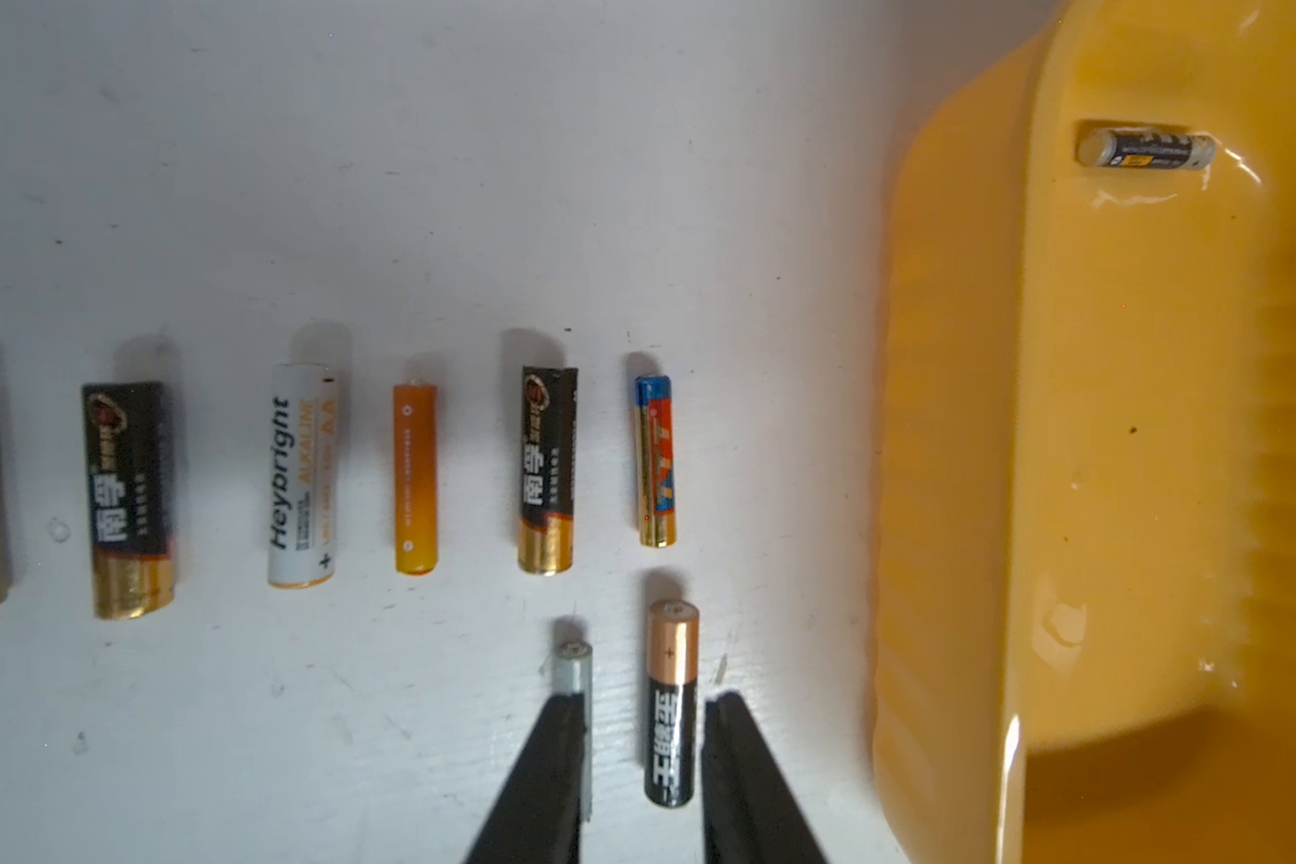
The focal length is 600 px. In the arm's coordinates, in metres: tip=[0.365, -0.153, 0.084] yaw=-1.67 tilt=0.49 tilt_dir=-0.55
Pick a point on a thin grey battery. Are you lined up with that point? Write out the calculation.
Thin grey battery: pixel (574, 662)
Where the gripper would land: (593, 570)
Offset right in the image ≈ -0.006 m
Offset up in the image ≈ -0.020 m
Image right, in the arm's axes = (cos(yaw), sin(yaw)) = (cos(-1.67), sin(-1.67)) = (-0.099, -0.995)
Image up, in the arm's axes = (-sin(yaw), cos(yaw)) = (0.995, -0.099)
Move = offset right * image right + offset up * image up = -0.006 * (-0.099, -0.995) + (-0.020) * (0.995, -0.099) = (-0.019, 0.008) m
New position = tip + move = (0.365, -0.153) + (-0.019, 0.008) = (0.346, -0.145) m
Distance to move = sqrt((-0.019)^2 + 0.008^2) = 0.021 m
Lined up (within 0.02 m)? 0.021 >= 0.02, so no
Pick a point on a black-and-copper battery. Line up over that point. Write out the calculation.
Black-and-copper battery: pixel (670, 687)
Where the gripper would land: (593, 570)
Offset right in the image ≈ 0.019 m
Offset up in the image ≈ -0.027 m
Image right, in the arm's axes = (cos(yaw), sin(yaw)) = (cos(-1.67), sin(-1.67)) = (-0.099, -0.995)
Image up, in the arm's axes = (-sin(yaw), cos(yaw)) = (0.995, -0.099)
Move = offset right * image right + offset up * image up = 0.019 * (-0.099, -0.995) + (-0.027) * (0.995, -0.099) = (-0.029, -0.016) m
New position = tip + move = (0.365, -0.153) + (-0.029, -0.016) = (0.336, -0.169) m
Distance to move = sqrt((-0.029)^2 + (-0.016)^2) = 0.033 m
Lined up before moving (within 0.02 m)? 0.033 >= 0.02, so no
